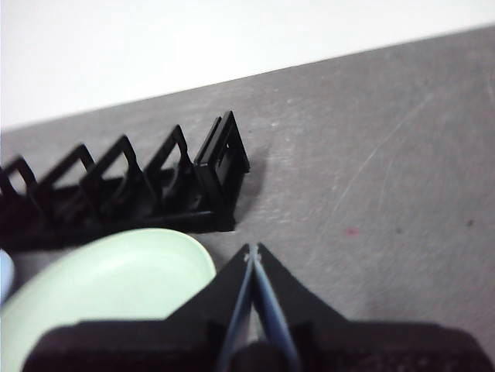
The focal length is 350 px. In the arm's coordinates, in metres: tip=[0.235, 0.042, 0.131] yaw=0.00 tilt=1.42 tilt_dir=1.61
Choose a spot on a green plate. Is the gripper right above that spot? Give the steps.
Green plate: at (136, 274)
Where the gripper would land: below the image
Offset right in the image ≈ -0.146 m
Offset up in the image ≈ 0.152 m
Image right, in the arm's axes = (cos(yaw), sin(yaw)) = (cos(0.00), sin(0.00)) = (1.000, 0.000)
Image up, in the arm's axes = (-sin(yaw), cos(yaw)) = (0.000, 1.000)
Move = offset right × image right + offset up × image up = -0.146 × (1.000, 0.000) + 0.152 × (0.000, 1.000) = (-0.146, 0.152) m
New position = tip + move = (0.235, 0.042) + (-0.146, 0.152) = (0.089, 0.194) m
Distance to move = √((-0.146)² + 0.152²) = 0.211 m
Lined up (within 0.02 m)? 0.211 ≥ 0.02, so no
